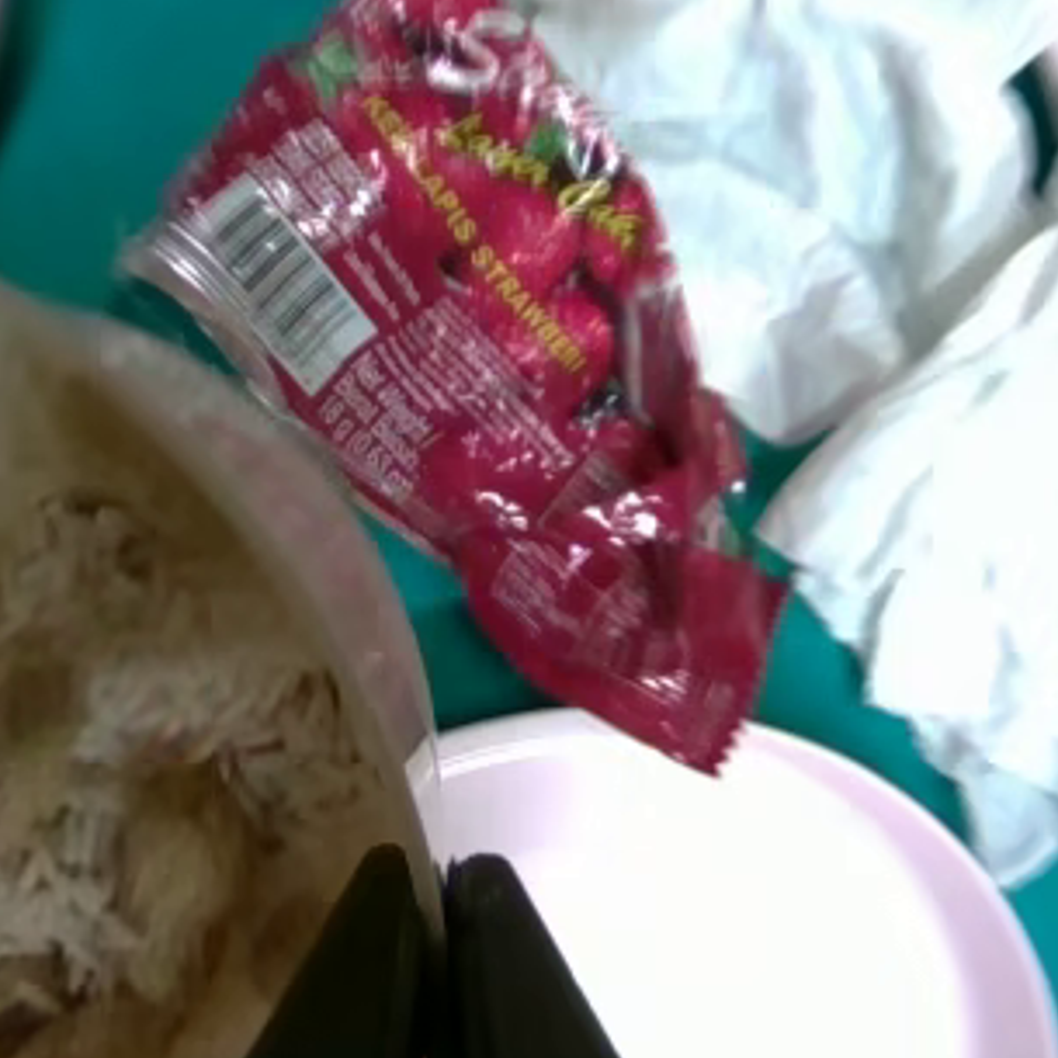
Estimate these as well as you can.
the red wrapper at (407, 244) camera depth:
17.7 centimeters
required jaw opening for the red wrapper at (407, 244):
6.3 centimeters
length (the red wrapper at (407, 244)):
11.4 centimeters
